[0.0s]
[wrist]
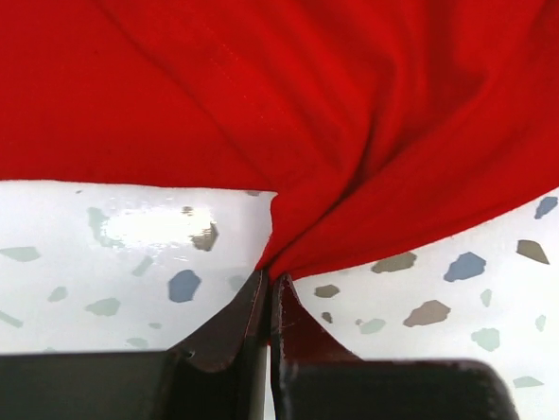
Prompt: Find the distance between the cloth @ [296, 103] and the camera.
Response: Approximately 13.9 centimeters

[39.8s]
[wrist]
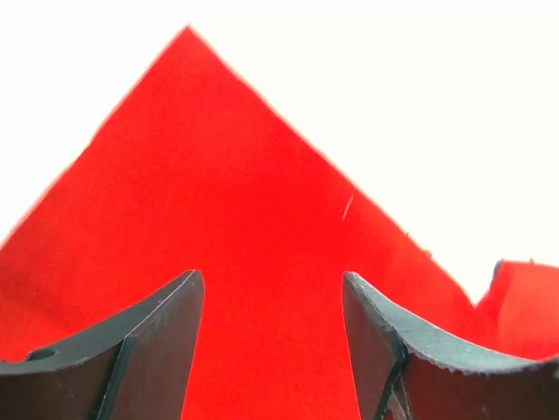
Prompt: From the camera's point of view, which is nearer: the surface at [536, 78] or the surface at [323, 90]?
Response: The surface at [323, 90]

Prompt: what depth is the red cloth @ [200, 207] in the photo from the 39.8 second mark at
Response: Approximately 27.0 centimeters

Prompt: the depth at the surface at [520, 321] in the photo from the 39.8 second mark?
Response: Approximately 40.9 centimeters

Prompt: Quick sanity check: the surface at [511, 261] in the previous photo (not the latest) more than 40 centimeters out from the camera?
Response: No

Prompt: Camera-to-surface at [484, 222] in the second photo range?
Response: Approximately 38.7 centimeters

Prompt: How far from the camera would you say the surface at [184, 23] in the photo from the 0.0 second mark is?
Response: Approximately 12.9 centimeters

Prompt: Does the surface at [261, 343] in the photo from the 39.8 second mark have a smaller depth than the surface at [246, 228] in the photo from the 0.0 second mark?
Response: No

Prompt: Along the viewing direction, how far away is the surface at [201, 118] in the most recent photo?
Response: Approximately 27.1 centimeters

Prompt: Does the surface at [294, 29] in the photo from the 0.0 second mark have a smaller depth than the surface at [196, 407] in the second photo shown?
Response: Yes

